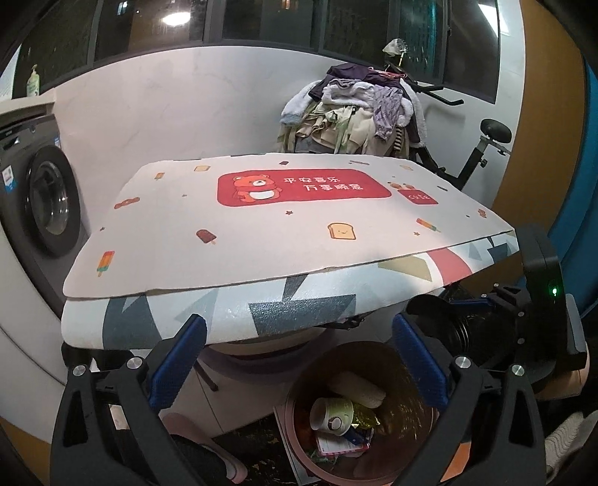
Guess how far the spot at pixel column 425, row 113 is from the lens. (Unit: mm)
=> 1320
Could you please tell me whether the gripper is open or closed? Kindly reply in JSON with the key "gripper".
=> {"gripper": "open"}
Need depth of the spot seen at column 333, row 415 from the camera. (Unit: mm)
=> 335
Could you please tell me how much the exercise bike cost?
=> I'm afraid I can't tell the exercise bike's price from the photo.
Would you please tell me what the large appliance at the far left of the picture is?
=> It is a front-loading washing machine.
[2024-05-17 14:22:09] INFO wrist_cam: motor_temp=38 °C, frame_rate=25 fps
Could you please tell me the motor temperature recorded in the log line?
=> The recorded motor temperature is 38 °C.
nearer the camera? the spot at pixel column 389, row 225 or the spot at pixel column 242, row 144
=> spot at pixel column 389, row 225
